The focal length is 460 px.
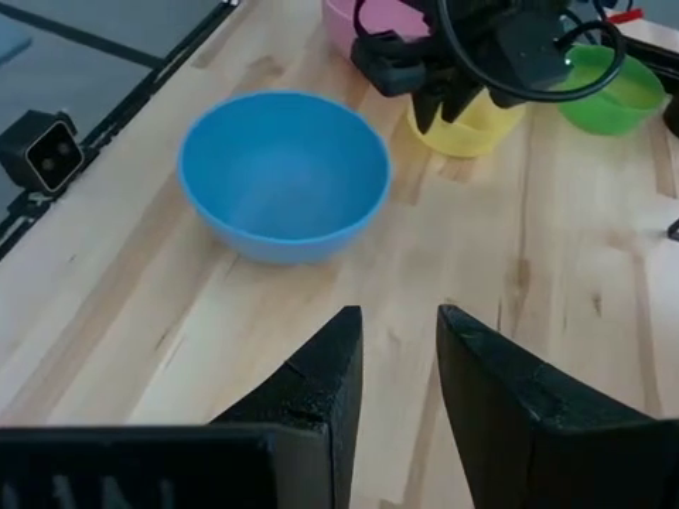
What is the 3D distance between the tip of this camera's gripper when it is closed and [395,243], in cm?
28.6

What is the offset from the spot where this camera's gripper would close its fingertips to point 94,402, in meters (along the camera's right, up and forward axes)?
(-0.170, -0.073, 0.187)

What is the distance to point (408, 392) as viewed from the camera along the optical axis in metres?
0.320

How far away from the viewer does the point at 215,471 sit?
3.5 centimetres

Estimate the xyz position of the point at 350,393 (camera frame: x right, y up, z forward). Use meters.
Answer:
(0.002, -0.023, 0.075)

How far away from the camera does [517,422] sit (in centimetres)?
6.5

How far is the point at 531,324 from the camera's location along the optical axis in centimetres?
36.2

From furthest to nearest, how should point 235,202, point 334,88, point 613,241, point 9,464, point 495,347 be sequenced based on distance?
point 334,88 → point 613,241 → point 235,202 → point 495,347 → point 9,464

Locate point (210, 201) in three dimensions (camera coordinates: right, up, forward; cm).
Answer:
(-9.8, 4.0, 35.9)

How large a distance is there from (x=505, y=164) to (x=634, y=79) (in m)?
0.229

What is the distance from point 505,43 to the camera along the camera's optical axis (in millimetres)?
305

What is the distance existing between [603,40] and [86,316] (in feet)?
2.174

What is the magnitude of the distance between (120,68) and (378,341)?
1.819 metres

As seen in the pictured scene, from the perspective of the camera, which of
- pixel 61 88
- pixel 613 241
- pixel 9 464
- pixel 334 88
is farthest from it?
pixel 61 88

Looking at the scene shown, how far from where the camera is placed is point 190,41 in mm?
514

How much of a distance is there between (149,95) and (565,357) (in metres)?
0.443

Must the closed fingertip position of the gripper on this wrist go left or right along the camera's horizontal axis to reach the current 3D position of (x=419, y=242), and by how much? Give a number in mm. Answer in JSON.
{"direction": "right", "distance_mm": 52}

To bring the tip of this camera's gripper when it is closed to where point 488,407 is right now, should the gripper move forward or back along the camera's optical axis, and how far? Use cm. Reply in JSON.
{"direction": "back", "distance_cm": 3.3}

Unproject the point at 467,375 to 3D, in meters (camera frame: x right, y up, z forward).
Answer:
(0.024, -0.022, 0.084)

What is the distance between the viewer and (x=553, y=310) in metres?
0.372

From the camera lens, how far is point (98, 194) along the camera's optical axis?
385mm

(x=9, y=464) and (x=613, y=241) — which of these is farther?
(x=613, y=241)

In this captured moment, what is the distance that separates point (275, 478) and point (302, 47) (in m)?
0.563

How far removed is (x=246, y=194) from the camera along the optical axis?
0.389m

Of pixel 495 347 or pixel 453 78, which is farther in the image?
pixel 453 78

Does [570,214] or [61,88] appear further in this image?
[61,88]
